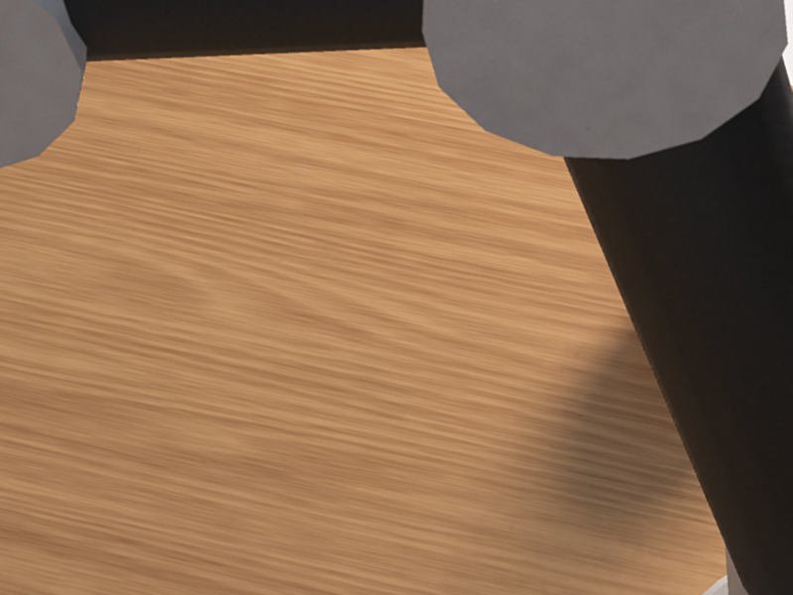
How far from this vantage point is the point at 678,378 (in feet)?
1.924

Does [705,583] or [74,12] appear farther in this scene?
[705,583]

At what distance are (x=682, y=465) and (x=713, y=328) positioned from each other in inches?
13.20

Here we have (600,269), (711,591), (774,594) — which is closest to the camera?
(774,594)

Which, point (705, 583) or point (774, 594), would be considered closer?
point (774, 594)

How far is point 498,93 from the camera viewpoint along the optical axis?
18.32 inches

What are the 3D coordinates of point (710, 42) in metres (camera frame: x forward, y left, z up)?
(0.449, -0.072, 0.059)

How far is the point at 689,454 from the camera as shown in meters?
0.644

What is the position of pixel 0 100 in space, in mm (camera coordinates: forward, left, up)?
(513, 104, 52)

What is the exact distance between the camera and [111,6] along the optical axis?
1.616ft

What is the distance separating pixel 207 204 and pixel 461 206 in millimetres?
127

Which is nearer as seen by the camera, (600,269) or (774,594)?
(774,594)

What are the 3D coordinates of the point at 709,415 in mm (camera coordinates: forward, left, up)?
(594, -95, -36)

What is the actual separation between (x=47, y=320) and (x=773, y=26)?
21.90 inches

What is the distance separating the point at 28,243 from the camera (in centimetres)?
96.4

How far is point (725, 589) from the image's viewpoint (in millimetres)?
802

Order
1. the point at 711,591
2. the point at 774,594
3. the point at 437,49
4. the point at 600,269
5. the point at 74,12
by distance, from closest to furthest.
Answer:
1. the point at 437,49
2. the point at 74,12
3. the point at 774,594
4. the point at 711,591
5. the point at 600,269

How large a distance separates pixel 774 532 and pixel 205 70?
0.497m

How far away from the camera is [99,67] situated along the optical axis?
1.039 meters

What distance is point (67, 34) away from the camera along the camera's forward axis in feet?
1.627

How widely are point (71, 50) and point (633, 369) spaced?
1.541 feet

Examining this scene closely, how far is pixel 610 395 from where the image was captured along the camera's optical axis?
905 mm

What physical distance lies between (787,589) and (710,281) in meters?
0.176
